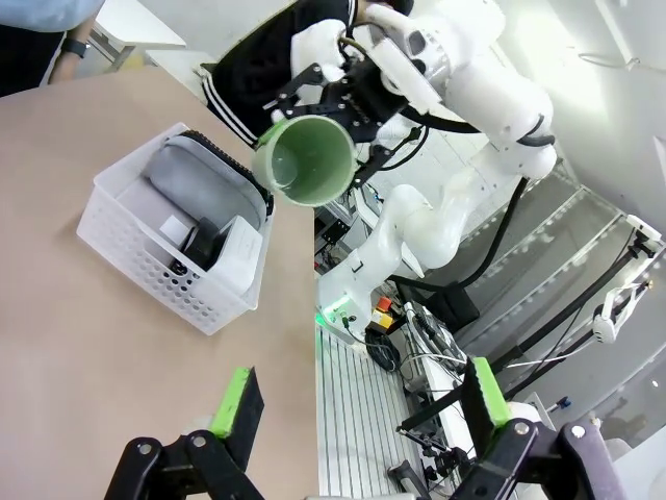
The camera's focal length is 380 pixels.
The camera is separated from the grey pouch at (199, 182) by 52.8 cm.
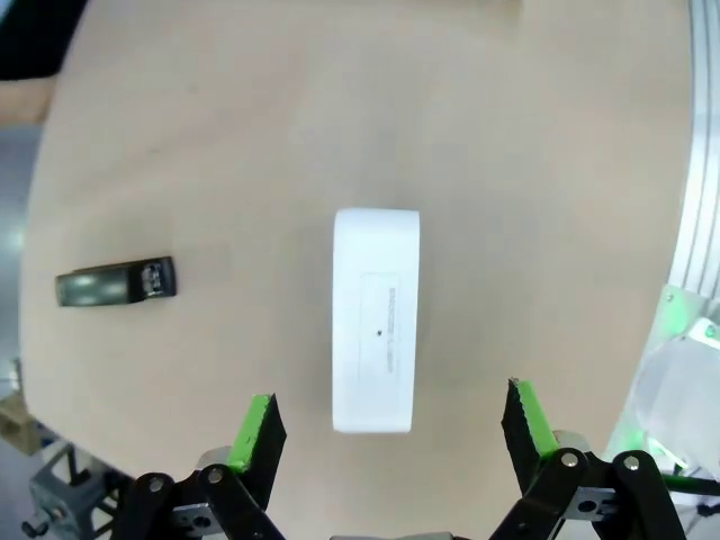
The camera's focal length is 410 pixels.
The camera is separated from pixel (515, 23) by 30.0 cm.
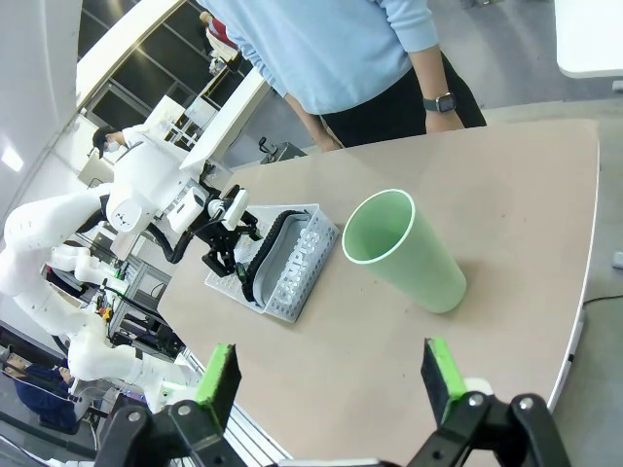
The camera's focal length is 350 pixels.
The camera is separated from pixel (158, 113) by 425.3 cm.
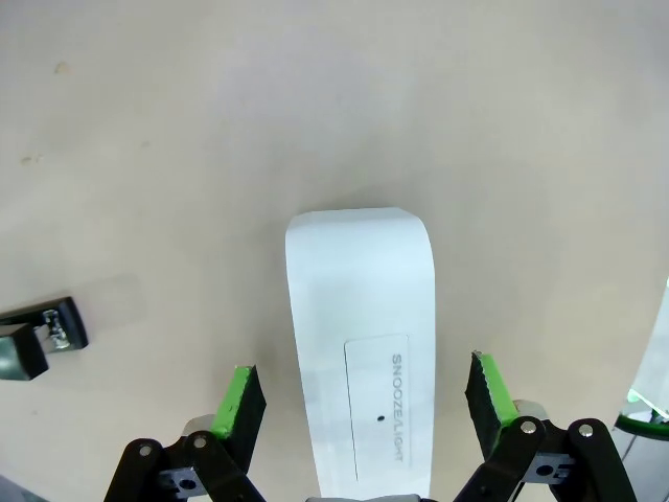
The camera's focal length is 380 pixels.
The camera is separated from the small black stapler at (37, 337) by 14.4 cm.
